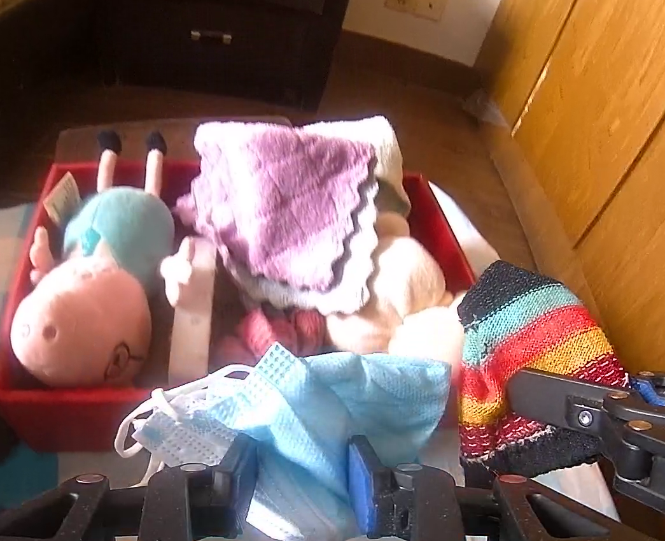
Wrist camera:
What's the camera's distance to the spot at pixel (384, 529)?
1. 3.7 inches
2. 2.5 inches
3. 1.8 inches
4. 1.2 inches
1.
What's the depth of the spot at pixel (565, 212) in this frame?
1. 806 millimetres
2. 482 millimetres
1.
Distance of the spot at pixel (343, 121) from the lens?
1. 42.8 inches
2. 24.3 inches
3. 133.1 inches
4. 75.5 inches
1.
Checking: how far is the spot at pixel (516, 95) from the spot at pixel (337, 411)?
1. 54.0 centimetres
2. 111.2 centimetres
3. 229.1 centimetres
2.
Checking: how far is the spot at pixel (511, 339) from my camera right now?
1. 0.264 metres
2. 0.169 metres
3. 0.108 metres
2.
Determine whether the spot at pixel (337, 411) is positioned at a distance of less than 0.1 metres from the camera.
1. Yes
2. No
2.
